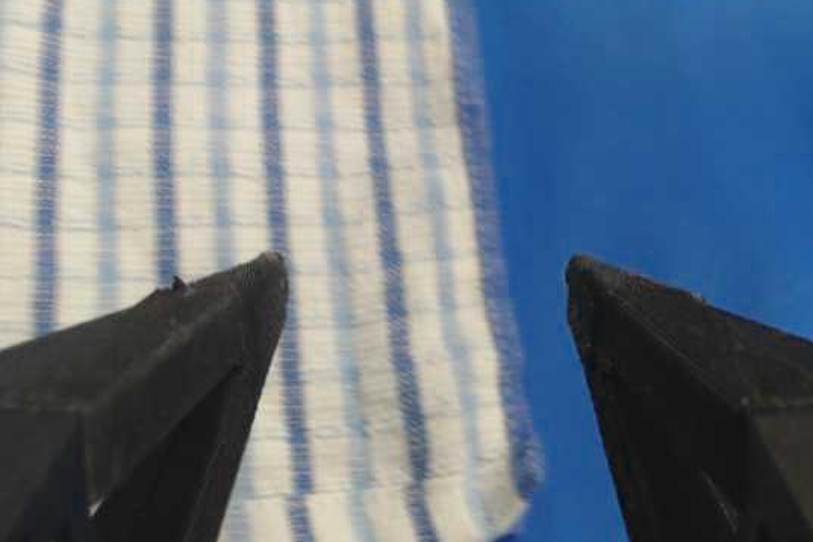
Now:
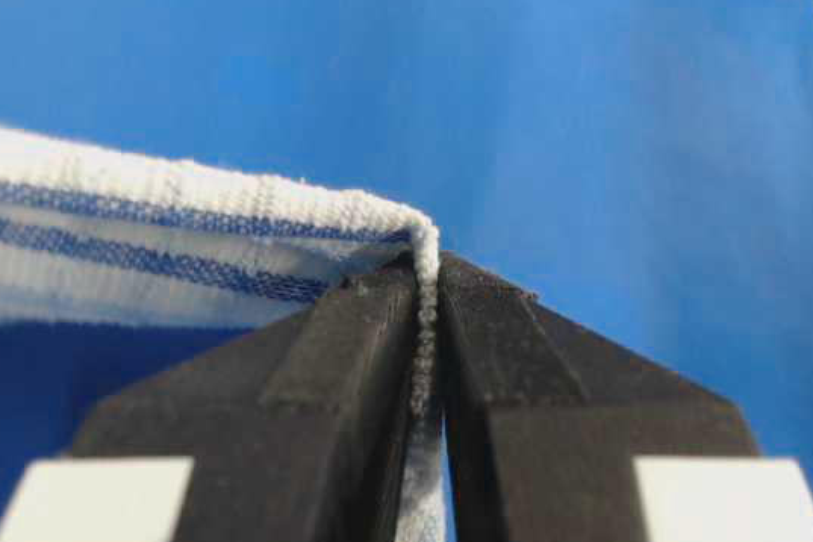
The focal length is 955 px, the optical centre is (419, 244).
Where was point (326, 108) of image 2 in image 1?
out of view
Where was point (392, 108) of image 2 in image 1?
out of view
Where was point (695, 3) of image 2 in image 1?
out of view
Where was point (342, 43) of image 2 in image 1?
out of view
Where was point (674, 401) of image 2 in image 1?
on the gripper
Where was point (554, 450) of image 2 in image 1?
on the gripper
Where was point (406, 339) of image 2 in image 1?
on the gripper
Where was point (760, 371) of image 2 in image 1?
out of view
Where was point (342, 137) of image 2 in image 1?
out of view
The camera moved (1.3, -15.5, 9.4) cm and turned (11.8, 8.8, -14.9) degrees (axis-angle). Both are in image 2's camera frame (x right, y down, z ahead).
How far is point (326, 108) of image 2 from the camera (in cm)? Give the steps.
In image 1: out of view, so can't triangulate
Depth ≈ 28.6 cm
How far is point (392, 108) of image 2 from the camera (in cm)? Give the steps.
In image 1: out of view, so can't triangulate
Depth ≈ 29.8 cm
